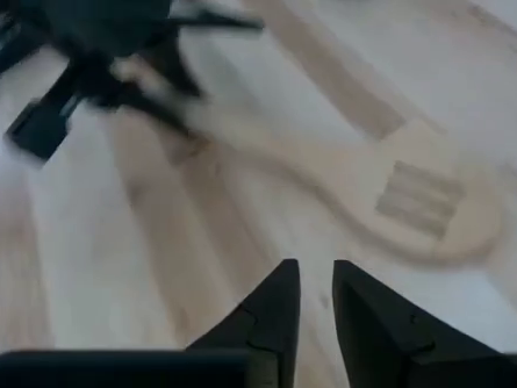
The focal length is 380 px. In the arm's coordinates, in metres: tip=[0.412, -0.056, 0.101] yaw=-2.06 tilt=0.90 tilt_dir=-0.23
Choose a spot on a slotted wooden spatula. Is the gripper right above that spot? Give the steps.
Slotted wooden spatula: at (411, 192)
Going straight down, the gripper lands at: (366, 343)
Offset right in the picture ~ 0.037 m
Offset up in the picture ~ 0.089 m
Picture right, in the arm's axes = (cos(yaw), sin(yaw)) = (cos(-2.06), sin(-2.06)) = (-0.470, -0.883)
Picture up, in the arm's axes = (-sin(yaw), cos(yaw)) = (0.883, -0.470)
Move = offset right * picture right + offset up * picture up = 0.037 * (-0.470, -0.883) + 0.089 * (0.883, -0.470) = (0.061, -0.075) m
New position = tip + move = (0.412, -0.056) + (0.061, -0.075) = (0.473, -0.131) m
Length of the move = sqrt(0.061**2 + (-0.075)**2) = 0.097 m
Lined up (within 0.02 m)? 0.097 >= 0.02, so no
